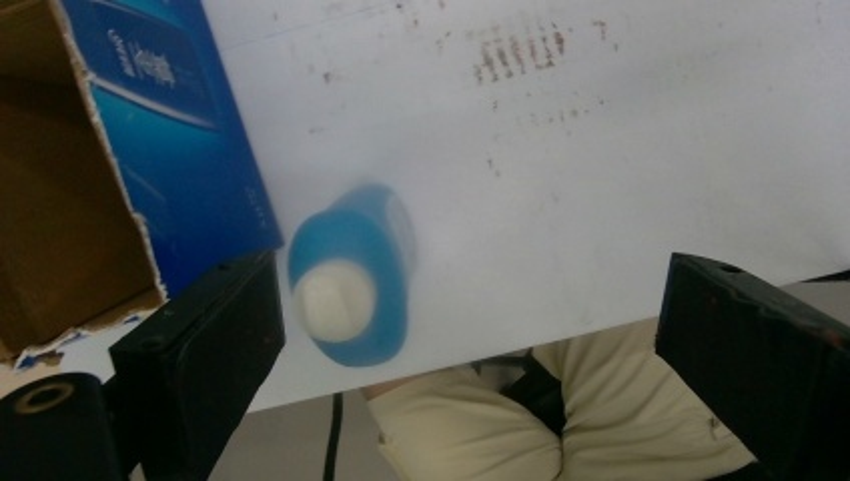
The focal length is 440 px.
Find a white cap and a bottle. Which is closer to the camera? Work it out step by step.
White cap: at (335, 295), depth ~ 16.7 cm
Bottle: at (351, 241), depth ~ 19.2 cm
Compare the depths: 16.7 < 19.2
Closer to the camera: white cap
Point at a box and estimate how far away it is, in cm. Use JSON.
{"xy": [133, 203], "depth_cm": 19.4}
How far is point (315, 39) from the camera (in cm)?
33.1
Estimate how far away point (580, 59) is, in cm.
33.6
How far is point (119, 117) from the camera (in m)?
0.198
